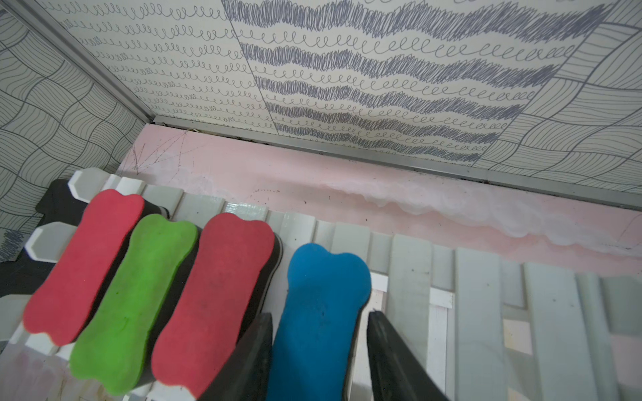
the spot at pixel x=489, y=83 distance to camera (m):
0.29
Euclidean the spot at pixel x=345, y=139–the spot at pixel x=99, y=303 (m):
0.43
more distant: the spot at pixel x=304, y=96 or the spot at pixel x=110, y=225:
spot at pixel x=304, y=96
depth margin the spot at pixel x=345, y=139 over the spot at pixel x=99, y=303 (m):
0.36
farther from lens, the spot at pixel x=567, y=210 or the spot at pixel x=133, y=169:
spot at pixel x=133, y=169
